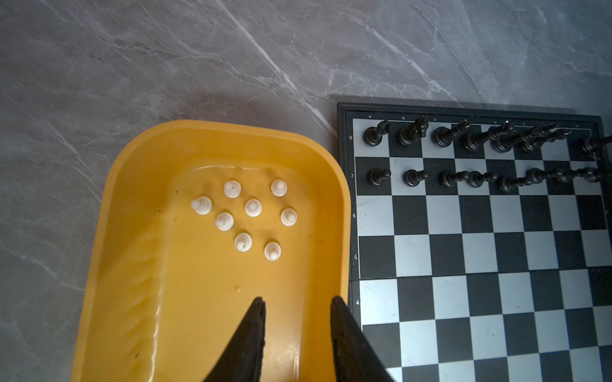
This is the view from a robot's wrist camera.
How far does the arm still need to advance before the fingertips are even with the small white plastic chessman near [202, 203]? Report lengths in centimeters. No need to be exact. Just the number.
11
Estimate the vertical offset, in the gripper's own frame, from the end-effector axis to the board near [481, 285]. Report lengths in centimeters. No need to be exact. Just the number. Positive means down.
+9
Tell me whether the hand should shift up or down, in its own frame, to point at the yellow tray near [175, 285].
down
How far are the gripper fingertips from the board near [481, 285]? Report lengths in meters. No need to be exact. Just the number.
0.22
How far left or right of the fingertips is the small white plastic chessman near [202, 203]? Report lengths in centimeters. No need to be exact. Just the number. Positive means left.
+9
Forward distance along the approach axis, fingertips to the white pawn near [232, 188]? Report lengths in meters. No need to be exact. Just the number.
0.12
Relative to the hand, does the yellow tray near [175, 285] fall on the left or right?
left
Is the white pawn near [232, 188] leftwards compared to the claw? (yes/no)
yes
